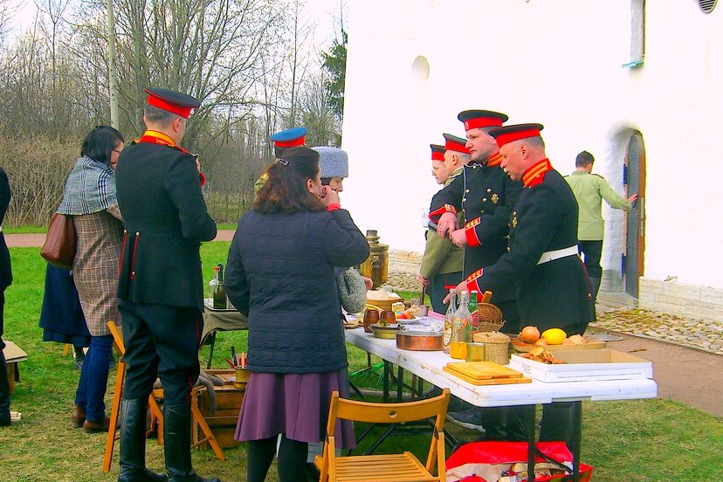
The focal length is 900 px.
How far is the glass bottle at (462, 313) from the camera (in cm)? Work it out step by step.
Edge pixels: (462, 291), (461, 341)
True size ≈ 23.4 cm
Apparent size = √((462 - 461)² + (341 - 291)²) = 50 px
Distance = focal length × true size / apparent size = 900 × 23.4 / 50 = 421.2 cm
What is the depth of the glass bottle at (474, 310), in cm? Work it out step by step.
Edge pixels: (473, 293), (475, 331)
True size ≈ 18.0 cm
Apparent size = √((475 - 473)² + (331 - 293)²) = 38 px
Distance = focal length × true size / apparent size = 900 × 18.0 / 38 = 426.3 cm
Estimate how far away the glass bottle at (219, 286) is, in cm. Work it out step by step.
Edge pixels: (218, 263), (223, 309)
True size ≈ 30.9 cm
Apparent size = √((223 - 218)² + (309 - 263)²) = 46 px
Distance = focal length × true size / apparent size = 900 × 30.9 / 46 = 604.6 cm
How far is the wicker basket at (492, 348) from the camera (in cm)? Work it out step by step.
Edge pixels: (473, 340), (511, 340)
True size ≈ 17.0 cm
Apparent size = 511 - 473 = 38 px
Distance = focal length × true size / apparent size = 900 × 17.0 / 38 = 402.6 cm
